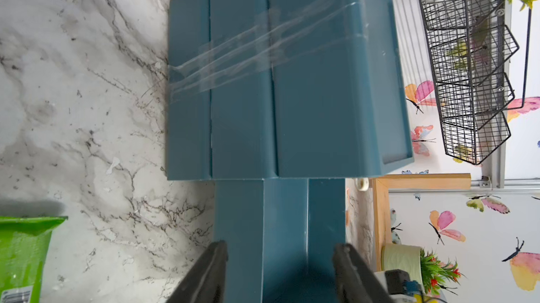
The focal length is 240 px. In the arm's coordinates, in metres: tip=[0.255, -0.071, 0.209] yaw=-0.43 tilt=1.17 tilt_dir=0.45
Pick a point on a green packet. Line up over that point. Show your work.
Green packet: at (1, 278)
Going straight down, the gripper lands at: (83, 228)
Gap right in the picture ≈ -0.043 m
Gap up in the picture ≈ -0.023 m
Picture right, in the arm's axes = (cos(yaw), sin(yaw)) = (cos(-0.43), sin(-0.43)) = (0.909, -0.417)
Picture up, in the arm's axes = (-sin(yaw), cos(yaw)) = (0.417, 0.909)
Move = gap right · picture right + gap up · picture up = -0.043 · (0.909, -0.417) + (-0.023) · (0.417, 0.909) = (-0.049, -0.003) m
New position = tip + move = (0.255, -0.071) + (-0.049, -0.003) = (0.206, -0.074) m
Length of the move = √((-0.049)² + (-0.003)²) = 0.049 m
Lined up before the move (within 0.02 m)? 0.049 ≥ 0.02, so no
